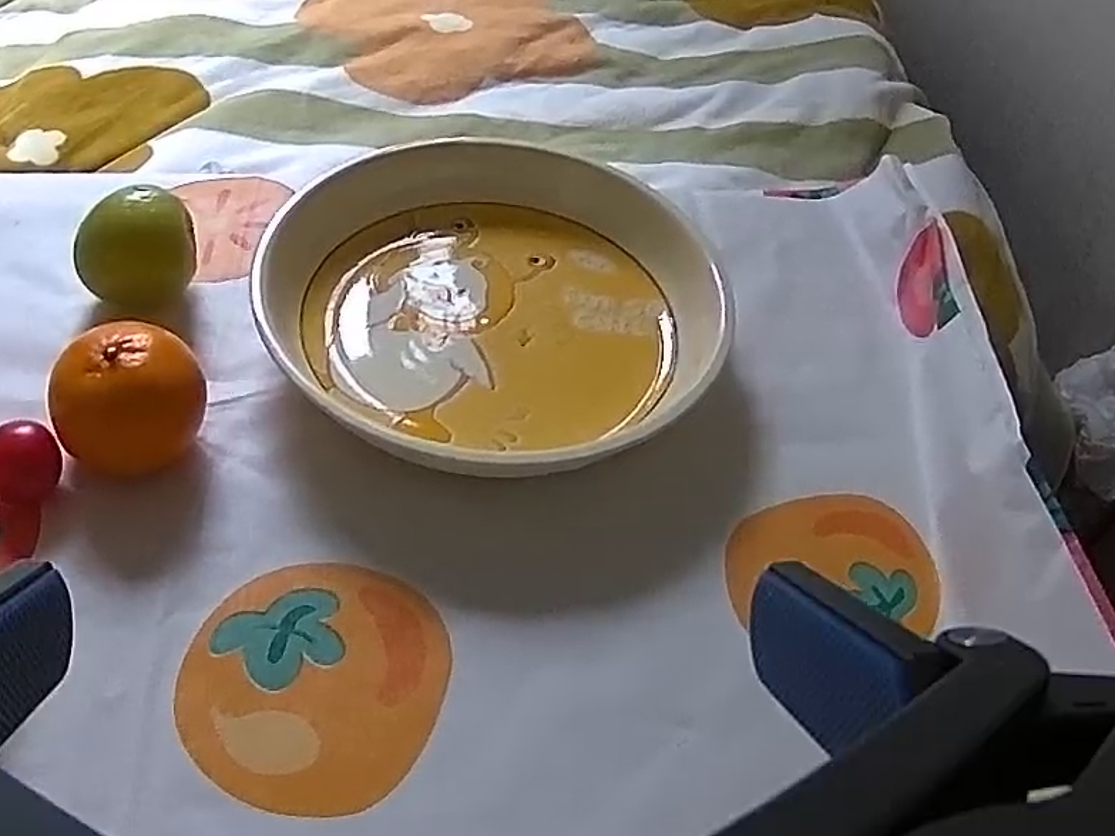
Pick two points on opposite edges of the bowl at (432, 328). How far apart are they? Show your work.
Actual span ≈ 19.8 cm
Opposite edges: (252, 308), (729, 308)
Span in the image = 729 - 252 = 477 px
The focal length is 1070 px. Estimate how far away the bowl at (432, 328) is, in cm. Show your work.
Depth = focal length * actual span / span in the image = 1070 * 19.8 / 477 = 44.4 cm
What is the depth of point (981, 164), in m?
1.113
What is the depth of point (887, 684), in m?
0.093
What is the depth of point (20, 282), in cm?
48.3
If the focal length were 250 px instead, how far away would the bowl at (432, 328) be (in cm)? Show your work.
Depth = focal length * actual span / span in the image = 250 * 19.8 / 477 = 10.4 cm
